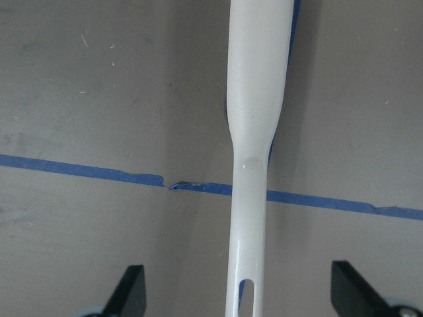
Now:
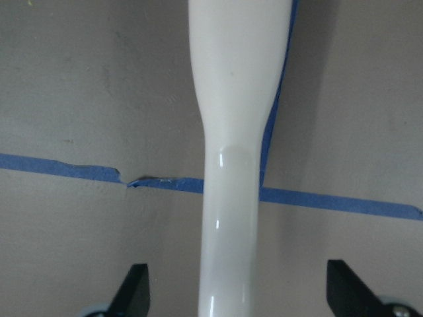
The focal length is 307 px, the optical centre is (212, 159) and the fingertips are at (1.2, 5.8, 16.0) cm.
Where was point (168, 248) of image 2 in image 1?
[194, 237]
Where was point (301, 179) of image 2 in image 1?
[291, 183]
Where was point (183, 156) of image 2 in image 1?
[209, 167]
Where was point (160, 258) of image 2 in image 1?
[188, 245]
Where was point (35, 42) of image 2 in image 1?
[114, 89]
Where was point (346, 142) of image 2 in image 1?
[321, 158]
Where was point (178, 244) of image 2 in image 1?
[202, 234]
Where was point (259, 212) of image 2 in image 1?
[266, 210]
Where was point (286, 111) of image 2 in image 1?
[280, 136]
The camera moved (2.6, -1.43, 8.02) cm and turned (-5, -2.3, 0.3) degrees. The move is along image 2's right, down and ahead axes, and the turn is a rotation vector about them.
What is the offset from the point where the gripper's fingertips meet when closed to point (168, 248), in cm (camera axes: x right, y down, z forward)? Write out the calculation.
Match in image 1: (194, 237)
Lens distortion: small
Corrected for the turn = (194, 237) rotated by (5, 2.3, -0.3) degrees = (207, 209)
Disparity in x = 207 - 168 = 39 px
Pixels from centre = 207 - 212 = -5 px
Depth = (focal length * move right - pixels from centre * move ahead) / disparity = (307 * 2.6 - (-5) * 8.02) / 39 = (798.2 - (-40.1)) / 39 = 838.3 / 39 = 21.5 cm
Right of the camera = (x - centre x) * depth / focal length = (168 - 212) * 21.5 / 307 = -3.1 cm
Down from the camera = (y - centre y) * depth / focal length = (248 - 159) * 21.5 / 307 = 6.2 cm
From the fingertips = (right, down, depth) - fingertips = (-3.1, 6.2, 21.5) - (1.2, 5.8, 16.0) = (-4.3, 0.4, 5.5) cm
Is that point where the fingertips would close? no
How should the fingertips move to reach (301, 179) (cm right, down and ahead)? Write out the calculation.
Match in image 1: (291, 183)
Lens distortion: small
Corrected for the turn = (291, 183) rotated by (5, 2.3, -0.3) degrees = (304, 156)
Disparity in y = 156 - 179 = -23 px
Pixels from centre = 156 - 159 = -3 px
Depth = (focal length * move down - pixels from centre * move ahead) / disparity = (307 * (-1.43) - (-3) * 8.02) / (-23) = (-439.01 - (-24.06)) / (-23) = -414.95 / (-23) = 18.0 cm
Right of the camera = (x - centre x) * depth / focal length = (301 - 212) * 18.0 / 307 = 5.2 cm
Down from the camera = (y - centre y) * depth / focal length = (179 - 159) * 18.0 / 307 = 1.2 cm
From the fingertips = (right, down, depth) - fingertips = (5.2, 1.2, 18.0) - (1.2, 5.8, 16.0) = (4.0, -4.6, 2.0) cm
Is that point where the fingertips would close? no
